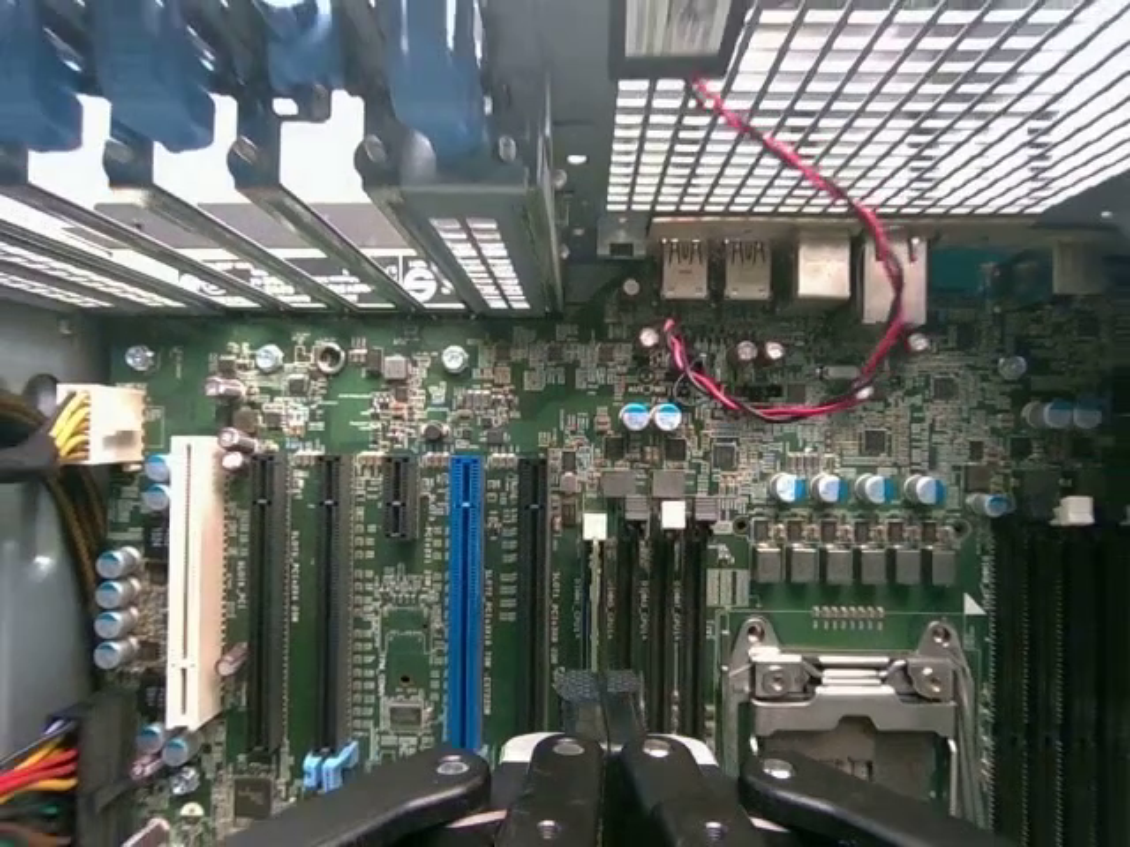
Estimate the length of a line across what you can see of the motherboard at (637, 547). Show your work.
Physical span ≈ 26.5 cm
Endpoints: (141, 560), (993, 539)
Span in pixels = √((993 - 141)² + (560 - 539)²) = 852 px
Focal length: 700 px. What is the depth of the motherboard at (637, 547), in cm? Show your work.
Depth = focal length · physical span / span in pixels = 700 · 26.5 / 852 = 21.8 cm
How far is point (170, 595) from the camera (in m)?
0.202
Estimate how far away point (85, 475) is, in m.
0.208
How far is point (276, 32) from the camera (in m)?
0.095
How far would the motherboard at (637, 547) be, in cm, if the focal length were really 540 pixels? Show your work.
Depth = focal length · physical span / span in pixels = 540 · 26.5 / 852 = 16.8 cm
